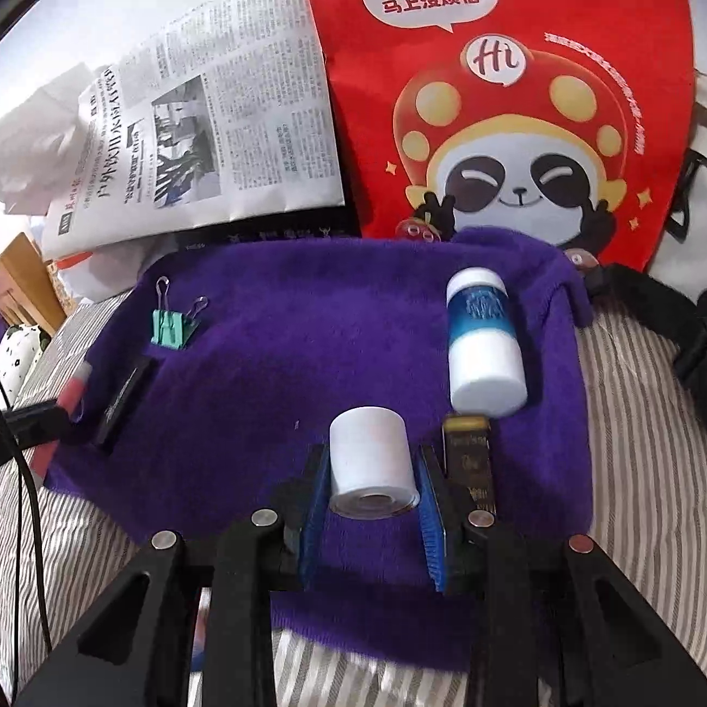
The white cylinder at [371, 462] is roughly 2.7 centimetres across.
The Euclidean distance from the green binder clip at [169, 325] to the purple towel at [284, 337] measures 9.9 centimetres.
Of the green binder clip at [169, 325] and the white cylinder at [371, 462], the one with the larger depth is the green binder clip.
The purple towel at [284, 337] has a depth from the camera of 21.3 centimetres.
